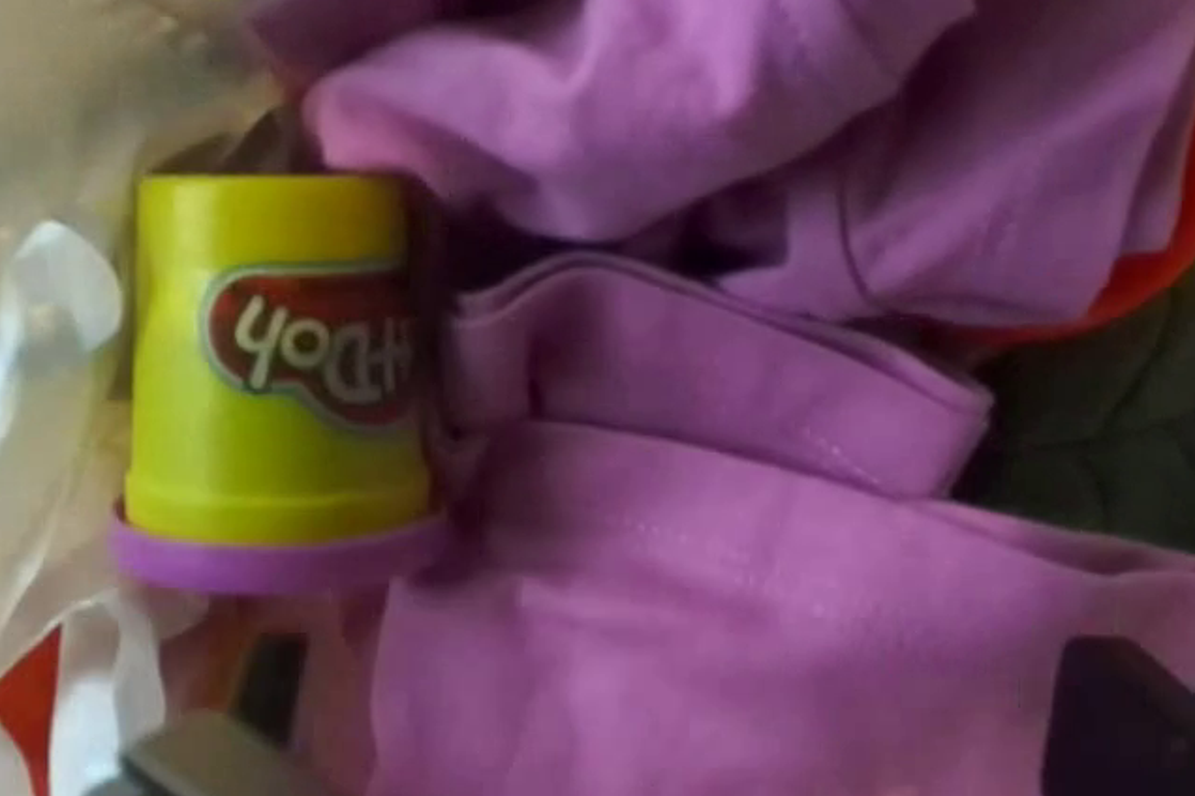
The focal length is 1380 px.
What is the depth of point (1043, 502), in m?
0.209
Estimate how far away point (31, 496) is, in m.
0.192
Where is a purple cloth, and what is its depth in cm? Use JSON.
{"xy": [724, 644], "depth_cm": 18.5}
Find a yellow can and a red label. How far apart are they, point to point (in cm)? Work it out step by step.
Yellow can: at (280, 466), depth ~ 17.5 cm
Red label: at (307, 325), depth ~ 17.4 cm
Offset across the image ~ 1.8 cm
Depth offset = 17.5 - 17.4 = 0.1 cm
Total distance = sqrt(offset across the image**2 + depth offset**2) = sqrt(1.8**2 + 0.1**2) = 1.8 cm
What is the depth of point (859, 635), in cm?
18.0
